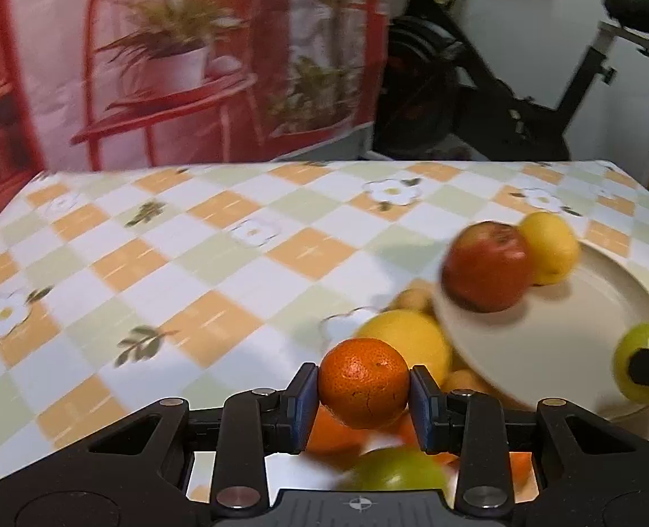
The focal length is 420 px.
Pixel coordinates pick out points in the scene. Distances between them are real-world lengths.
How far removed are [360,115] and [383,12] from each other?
1.132 ft

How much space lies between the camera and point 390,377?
137 mm

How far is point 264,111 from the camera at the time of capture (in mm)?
986

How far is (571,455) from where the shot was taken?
63 mm

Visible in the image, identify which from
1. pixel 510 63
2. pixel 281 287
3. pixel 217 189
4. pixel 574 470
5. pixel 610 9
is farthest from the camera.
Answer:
pixel 510 63

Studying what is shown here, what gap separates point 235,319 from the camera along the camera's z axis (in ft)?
0.939

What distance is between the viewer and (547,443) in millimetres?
75

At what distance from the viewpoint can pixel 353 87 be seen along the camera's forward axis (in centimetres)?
118.5

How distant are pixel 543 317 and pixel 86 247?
0.395 m

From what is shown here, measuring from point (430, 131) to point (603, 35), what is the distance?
66.6 centimetres

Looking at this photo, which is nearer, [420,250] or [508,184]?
[420,250]

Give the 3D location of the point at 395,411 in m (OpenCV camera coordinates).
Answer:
(0.024, 0.051, 0.137)

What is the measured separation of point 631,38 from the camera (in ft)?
2.502

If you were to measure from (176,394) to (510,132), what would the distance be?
48.98 inches

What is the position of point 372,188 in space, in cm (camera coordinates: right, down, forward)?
(5.0, -7.9, 43.5)

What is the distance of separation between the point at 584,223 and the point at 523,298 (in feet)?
0.592

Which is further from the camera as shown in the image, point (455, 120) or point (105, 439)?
point (455, 120)

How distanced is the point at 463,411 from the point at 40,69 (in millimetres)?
766

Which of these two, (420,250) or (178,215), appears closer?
(420,250)

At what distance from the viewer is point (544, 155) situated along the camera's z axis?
1.112 metres

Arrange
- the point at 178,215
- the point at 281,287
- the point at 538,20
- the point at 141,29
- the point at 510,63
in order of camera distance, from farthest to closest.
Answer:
the point at 510,63 → the point at 538,20 → the point at 141,29 → the point at 178,215 → the point at 281,287

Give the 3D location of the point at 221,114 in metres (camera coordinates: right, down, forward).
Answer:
(-0.239, -0.337, 0.893)

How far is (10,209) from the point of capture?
1.317 ft
